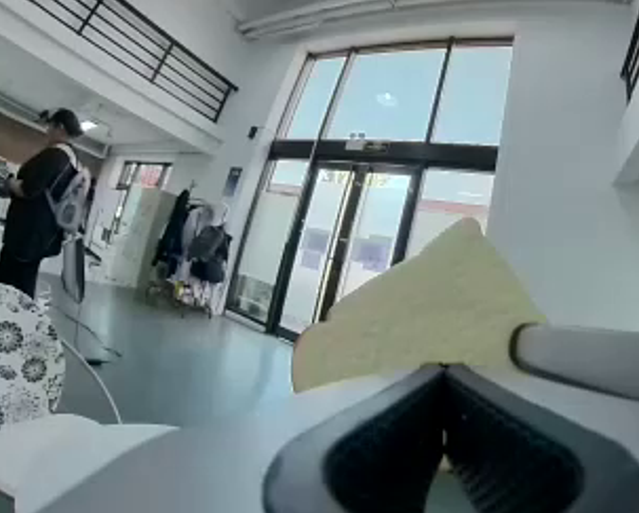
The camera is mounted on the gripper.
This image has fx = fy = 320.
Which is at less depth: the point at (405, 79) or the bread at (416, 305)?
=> bread at (416, 305)
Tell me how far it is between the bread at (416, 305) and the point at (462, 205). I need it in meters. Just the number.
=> 3.295
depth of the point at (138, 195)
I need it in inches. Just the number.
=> 199.0
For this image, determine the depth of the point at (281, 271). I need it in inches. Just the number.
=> 164.5
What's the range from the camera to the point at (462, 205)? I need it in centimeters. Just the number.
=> 308.0
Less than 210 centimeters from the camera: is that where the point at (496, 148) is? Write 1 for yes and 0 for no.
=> 0
